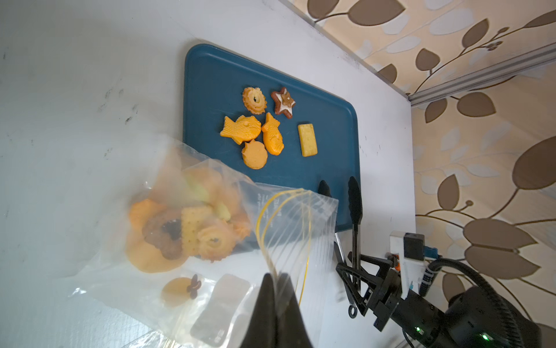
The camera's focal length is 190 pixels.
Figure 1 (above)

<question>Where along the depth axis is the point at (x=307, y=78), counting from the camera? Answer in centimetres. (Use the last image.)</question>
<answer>38.8</answer>
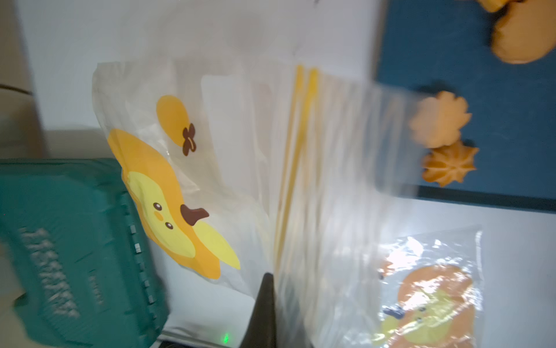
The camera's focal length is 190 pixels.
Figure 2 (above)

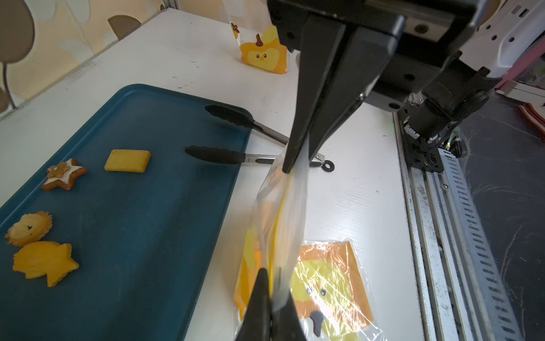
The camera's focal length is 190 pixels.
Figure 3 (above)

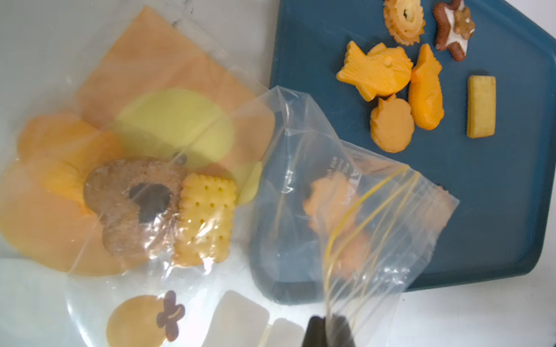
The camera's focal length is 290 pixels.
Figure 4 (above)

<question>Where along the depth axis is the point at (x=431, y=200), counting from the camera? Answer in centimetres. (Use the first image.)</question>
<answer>66.1</answer>
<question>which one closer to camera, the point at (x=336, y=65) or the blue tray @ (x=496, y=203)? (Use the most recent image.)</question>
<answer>point at (x=336, y=65)</answer>
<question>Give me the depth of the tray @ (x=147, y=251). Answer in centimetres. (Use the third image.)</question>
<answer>24.0</answer>
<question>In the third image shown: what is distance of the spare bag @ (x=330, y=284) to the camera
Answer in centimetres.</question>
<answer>25.1</answer>
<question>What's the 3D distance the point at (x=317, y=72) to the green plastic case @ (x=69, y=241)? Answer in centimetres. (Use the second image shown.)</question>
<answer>31.8</answer>
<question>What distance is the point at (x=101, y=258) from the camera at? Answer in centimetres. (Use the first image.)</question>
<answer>19.5</answer>
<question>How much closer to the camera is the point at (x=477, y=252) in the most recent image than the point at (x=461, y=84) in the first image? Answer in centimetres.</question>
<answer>33.8</answer>
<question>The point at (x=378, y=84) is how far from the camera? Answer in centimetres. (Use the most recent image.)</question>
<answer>19.5</answer>
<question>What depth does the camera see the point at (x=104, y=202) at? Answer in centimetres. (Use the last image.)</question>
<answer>16.0</answer>
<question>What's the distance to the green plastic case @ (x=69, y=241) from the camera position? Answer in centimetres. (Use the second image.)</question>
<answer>21.9</answer>
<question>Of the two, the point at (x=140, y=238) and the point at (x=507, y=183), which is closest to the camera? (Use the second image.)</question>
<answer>point at (x=507, y=183)</answer>
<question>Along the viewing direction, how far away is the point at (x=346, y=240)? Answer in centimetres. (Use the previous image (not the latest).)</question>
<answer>28.4</answer>
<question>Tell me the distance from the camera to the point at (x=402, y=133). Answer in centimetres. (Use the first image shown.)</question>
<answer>63.2</answer>
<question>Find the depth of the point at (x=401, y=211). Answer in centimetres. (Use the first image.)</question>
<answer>58.4</answer>
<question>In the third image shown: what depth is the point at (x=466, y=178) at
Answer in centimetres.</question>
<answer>37.5</answer>
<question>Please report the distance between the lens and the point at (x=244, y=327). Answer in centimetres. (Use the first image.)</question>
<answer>21.3</answer>
